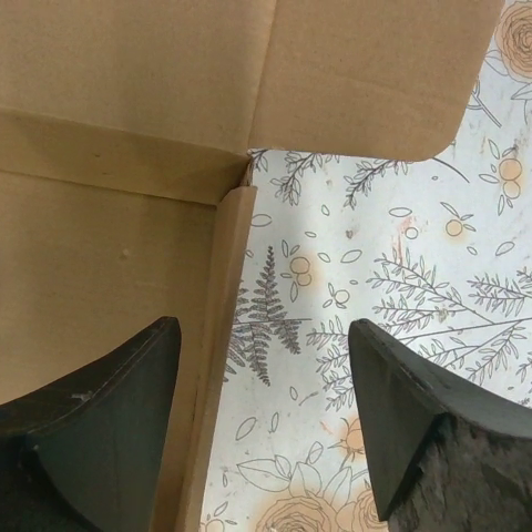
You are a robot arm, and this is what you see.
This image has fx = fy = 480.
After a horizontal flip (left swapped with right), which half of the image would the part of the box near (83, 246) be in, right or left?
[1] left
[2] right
[2] right
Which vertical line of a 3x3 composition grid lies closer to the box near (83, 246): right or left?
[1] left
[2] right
[1] left
